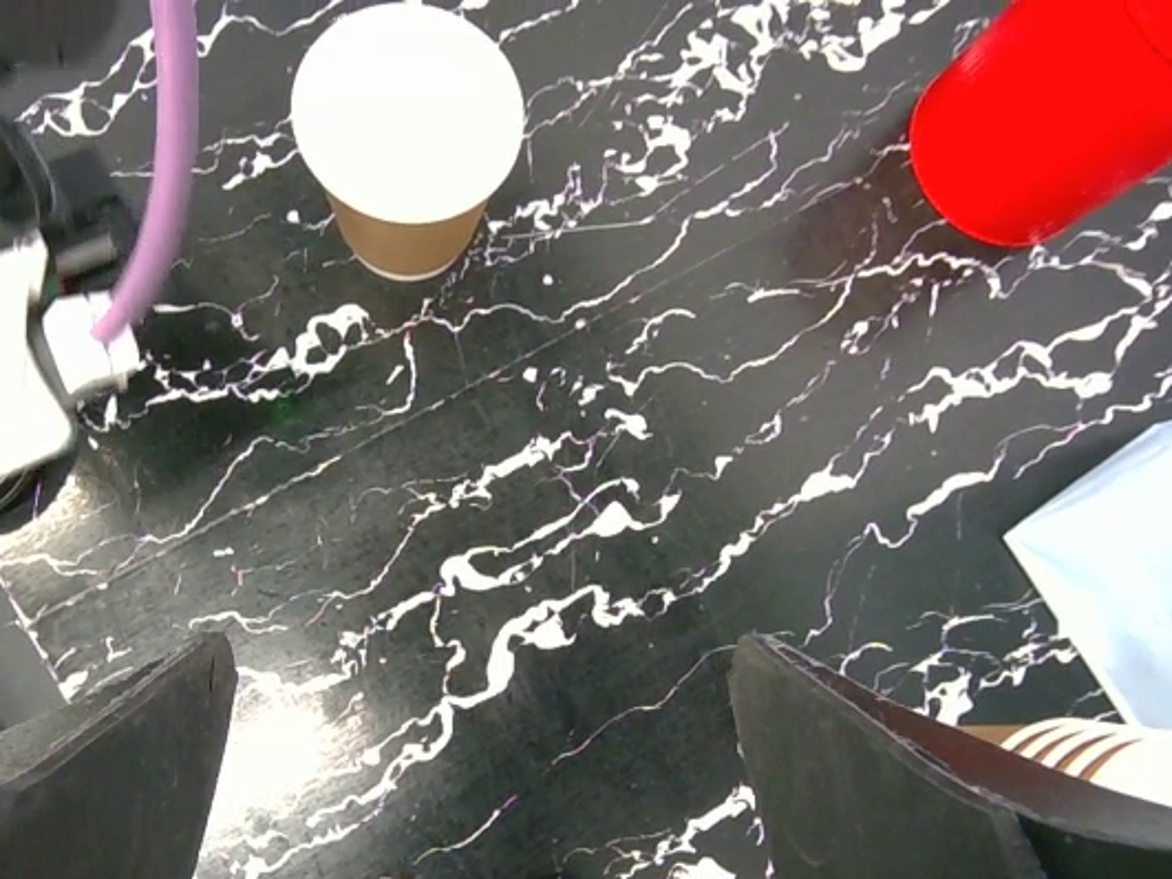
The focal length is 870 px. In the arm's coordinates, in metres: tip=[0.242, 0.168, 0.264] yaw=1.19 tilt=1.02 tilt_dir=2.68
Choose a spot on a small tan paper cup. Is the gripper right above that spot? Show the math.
Small tan paper cup: pixel (405, 100)
Spot straight below the gripper: (419, 662)
Offset right in the image ~ -0.010 m
Offset up in the image ~ 0.210 m
Image right, in the arm's axes = (cos(yaw), sin(yaw)) = (cos(1.19), sin(1.19)) = (0.372, 0.928)
Image up, in the arm's axes = (-sin(yaw), cos(yaw)) = (-0.928, 0.372)
Move = offset right * image right + offset up * image up = -0.010 * (0.372, 0.928) + 0.210 * (-0.928, 0.372) = (-0.199, 0.069) m
Target = tip + move = (0.242, 0.168) + (-0.199, 0.069) = (0.043, 0.237) m
Length of the move = sqrt((-0.199)**2 + 0.069**2) = 0.211 m
Lined up (within 0.02 m)? 0.211 >= 0.02, so no
